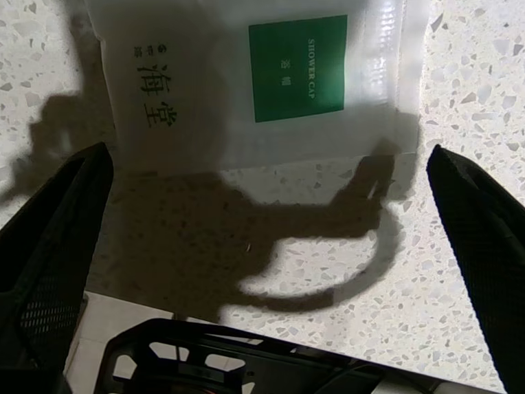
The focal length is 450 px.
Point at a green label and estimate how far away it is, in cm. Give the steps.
Position in the image: (297, 47)
Opposite edges: (297, 21), (304, 115)
Size in pixels = sqrt((304 - 297)^2 + (115 - 21)^2) = 94 px
Actual size ≈ 2.9 cm
Distance = focal length * actual size / size in pixels = 450 * 2.9 / 94 = 13.9 cm
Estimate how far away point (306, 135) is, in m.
0.150
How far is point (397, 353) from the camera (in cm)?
20.0
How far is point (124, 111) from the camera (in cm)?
14.6
